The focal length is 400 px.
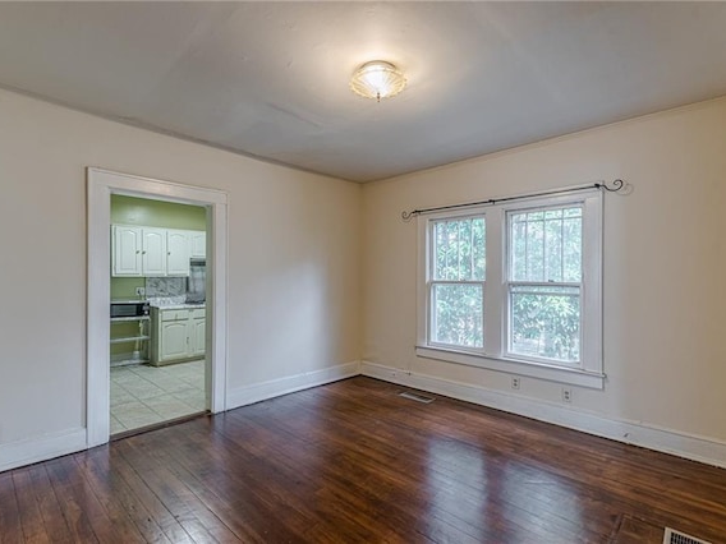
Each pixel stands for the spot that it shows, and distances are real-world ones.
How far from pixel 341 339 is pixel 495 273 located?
2199mm

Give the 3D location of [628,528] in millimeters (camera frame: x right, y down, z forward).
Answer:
(1416, 1366, 2071)

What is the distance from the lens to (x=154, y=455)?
3002mm

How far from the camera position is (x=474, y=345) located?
425 cm

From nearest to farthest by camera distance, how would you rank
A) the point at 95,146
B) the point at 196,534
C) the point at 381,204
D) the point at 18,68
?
the point at 196,534 → the point at 18,68 → the point at 95,146 → the point at 381,204

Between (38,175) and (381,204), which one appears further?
(381,204)

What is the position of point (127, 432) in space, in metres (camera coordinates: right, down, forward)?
(-1.99, 1.36, 3.42)

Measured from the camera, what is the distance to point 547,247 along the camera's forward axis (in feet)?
12.1

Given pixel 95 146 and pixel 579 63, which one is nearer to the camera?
pixel 579 63

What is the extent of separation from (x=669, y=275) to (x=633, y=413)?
1.14 meters

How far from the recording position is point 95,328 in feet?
10.4

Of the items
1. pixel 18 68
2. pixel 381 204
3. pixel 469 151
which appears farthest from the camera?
pixel 381 204

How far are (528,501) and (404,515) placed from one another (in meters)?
0.76

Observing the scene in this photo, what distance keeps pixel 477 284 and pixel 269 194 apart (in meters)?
2.47

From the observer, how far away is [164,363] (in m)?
5.83

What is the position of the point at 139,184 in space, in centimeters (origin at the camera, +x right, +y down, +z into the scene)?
(-189, -74, 342)

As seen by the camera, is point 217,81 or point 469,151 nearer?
point 217,81

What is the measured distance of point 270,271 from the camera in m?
4.41

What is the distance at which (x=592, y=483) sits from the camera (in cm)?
252

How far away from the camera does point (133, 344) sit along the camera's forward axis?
6.12 m

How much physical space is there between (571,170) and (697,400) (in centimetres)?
205

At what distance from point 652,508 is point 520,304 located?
1945mm

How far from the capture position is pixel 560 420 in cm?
353
